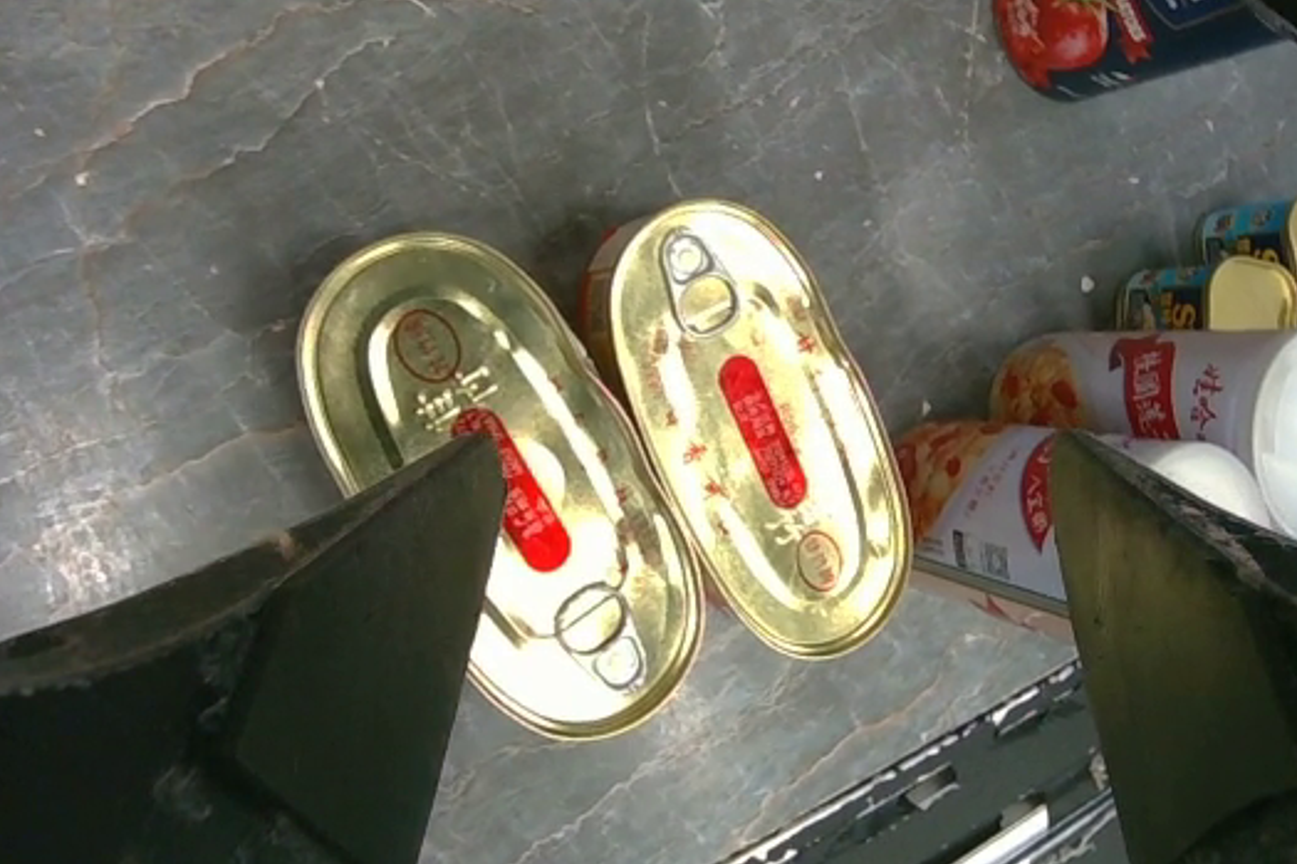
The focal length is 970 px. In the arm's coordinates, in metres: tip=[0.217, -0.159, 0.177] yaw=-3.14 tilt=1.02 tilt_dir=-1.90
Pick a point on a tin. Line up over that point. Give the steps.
Tin: pixel (431, 342)
Spot straight below the gripper: (556, 414)
Gap right in the image ≈ -0.033 m
Gap up in the image ≈ 0.019 m
Image right, in the arm's axes = (cos(yaw), sin(yaw)) = (cos(-3.14), sin(-3.14)) = (-1.000, -0.002)
Image up, in the arm's axes = (-sin(yaw), cos(yaw)) = (0.002, -1.000)
Move = gap right × image right + gap up × image up = -0.033 × (-1.000, -0.002) + 0.019 × (0.002, -1.000) = (0.033, -0.019) m
New position = tip + move = (0.217, -0.159) + (0.033, -0.019) = (0.250, -0.178) m
Distance to move = √(0.033² + (-0.019)²) = 0.038 m
Lined up to begin with (within 0.02 m)? 0.038 ≥ 0.02, so no
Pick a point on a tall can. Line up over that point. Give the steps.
Tall can: pixel (1097, 8)
Spot straight below the gripper: (556, 414)
Gap right in the image ≈ 0.189 m
Gap up in the image ≈ 0.141 m
Image right, in the arm's axes = (cos(yaw), sin(yaw)) = (cos(-3.14), sin(-3.14)) = (-1.000, -0.002)
Image up, in the arm's axes = (-sin(yaw), cos(yaw)) = (0.002, -1.000)
Move = gap right × image right + gap up × image up = 0.189 × (-1.000, -0.002) + 0.141 × (0.002, -1.000) = (-0.189, -0.141) m
New position = tip + move = (0.217, -0.159) + (-0.189, -0.141) = (0.028, -0.300) m
Distance to move = √((-0.189)² + (-0.141)²) = 0.236 m
Lined up to begin with (within 0.02 m)? 0.236 ≥ 0.02, so no
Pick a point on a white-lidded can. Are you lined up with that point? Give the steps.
White-lidded can: pixel (1290, 399)
Spot straight below the gripper: (556, 414)
Gap right in the image ≈ 0.195 m
Gap up in the image ≈ 0.003 m
Image right, in the arm's axes = (cos(yaw), sin(yaw)) = (cos(-3.14), sin(-3.14)) = (-1.000, -0.002)
Image up, in the arm's axes = (-sin(yaw), cos(yaw)) = (0.002, -1.000)
Move = gap right × image right + gap up × image up = 0.195 × (-1.000, -0.002) + 0.003 × (0.002, -1.000) = (-0.195, -0.003) m
New position = tip + move = (0.217, -0.159) + (-0.195, -0.003) = (0.022, -0.162) m
Distance to move = √((-0.195)² + (-0.003)²) = 0.195 m
Lined up (within 0.02 m)? 0.195 ≥ 0.02, so no
